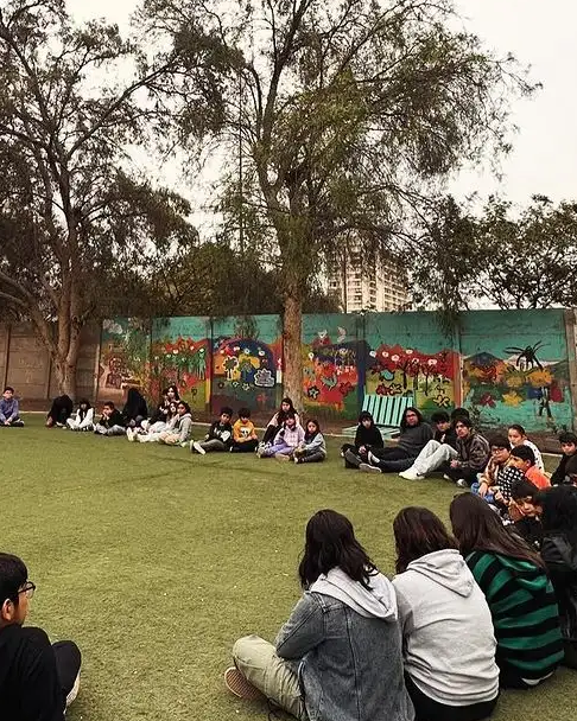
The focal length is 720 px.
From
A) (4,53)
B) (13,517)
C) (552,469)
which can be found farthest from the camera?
(4,53)

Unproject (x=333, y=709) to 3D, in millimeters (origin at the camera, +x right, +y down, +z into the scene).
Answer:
(156, 1472, 3504)

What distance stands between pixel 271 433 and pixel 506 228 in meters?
7.69

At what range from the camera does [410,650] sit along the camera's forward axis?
3.74 m

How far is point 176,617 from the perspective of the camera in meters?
4.89

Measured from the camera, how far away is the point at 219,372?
18.8 metres

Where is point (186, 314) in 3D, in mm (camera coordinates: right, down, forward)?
(-2880, -1366, 19763)

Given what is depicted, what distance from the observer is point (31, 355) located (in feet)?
76.6

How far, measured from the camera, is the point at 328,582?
11.2 ft

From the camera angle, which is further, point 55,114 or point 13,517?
point 55,114

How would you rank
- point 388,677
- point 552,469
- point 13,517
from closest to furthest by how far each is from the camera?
point 388,677 < point 13,517 < point 552,469

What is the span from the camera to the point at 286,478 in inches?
435

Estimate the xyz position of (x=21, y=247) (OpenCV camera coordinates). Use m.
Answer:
(-7.33, -3.13, 18.64)

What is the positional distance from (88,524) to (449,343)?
10517 mm

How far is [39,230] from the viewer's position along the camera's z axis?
18626 millimetres

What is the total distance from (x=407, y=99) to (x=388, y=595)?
1303 centimetres

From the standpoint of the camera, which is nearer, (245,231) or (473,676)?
(473,676)

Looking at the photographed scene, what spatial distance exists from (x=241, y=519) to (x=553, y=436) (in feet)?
29.6

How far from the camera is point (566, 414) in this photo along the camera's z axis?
15021 millimetres

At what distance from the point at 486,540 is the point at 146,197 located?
16272 millimetres

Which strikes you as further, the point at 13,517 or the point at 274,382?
the point at 274,382

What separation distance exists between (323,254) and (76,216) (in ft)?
24.8

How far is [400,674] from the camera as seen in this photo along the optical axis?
3.60 m
